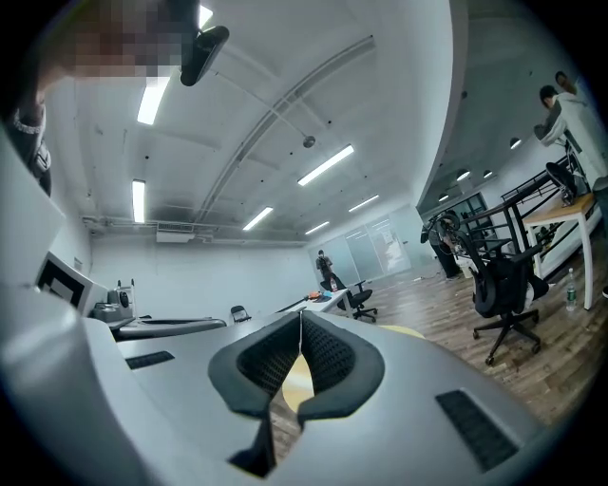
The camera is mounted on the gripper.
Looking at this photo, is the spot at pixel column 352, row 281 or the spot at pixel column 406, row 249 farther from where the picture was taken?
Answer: spot at pixel column 352, row 281
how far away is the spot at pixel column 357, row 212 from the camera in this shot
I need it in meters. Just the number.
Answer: 6.13
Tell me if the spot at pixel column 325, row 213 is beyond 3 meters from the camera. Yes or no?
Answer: Yes
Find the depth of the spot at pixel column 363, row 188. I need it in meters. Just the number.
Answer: 5.61
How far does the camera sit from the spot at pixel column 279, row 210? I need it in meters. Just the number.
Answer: 5.36
